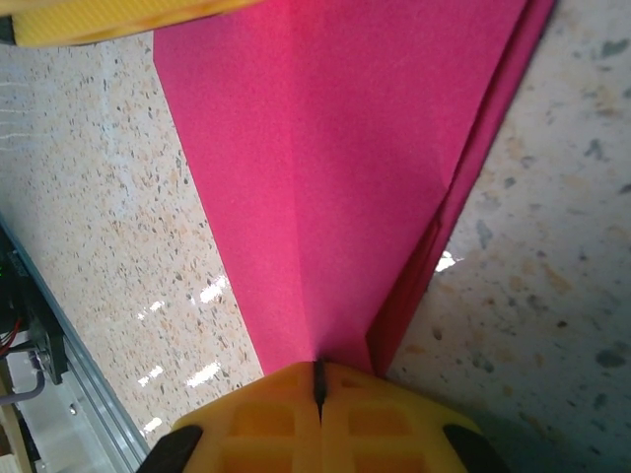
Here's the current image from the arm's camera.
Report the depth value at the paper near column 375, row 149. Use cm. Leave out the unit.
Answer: 6.9
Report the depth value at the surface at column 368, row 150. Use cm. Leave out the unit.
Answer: 7.0
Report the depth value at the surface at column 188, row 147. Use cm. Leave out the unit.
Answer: 11.0
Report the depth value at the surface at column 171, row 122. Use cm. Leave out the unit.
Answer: 11.7
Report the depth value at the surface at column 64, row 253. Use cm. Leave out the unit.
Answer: 24.3
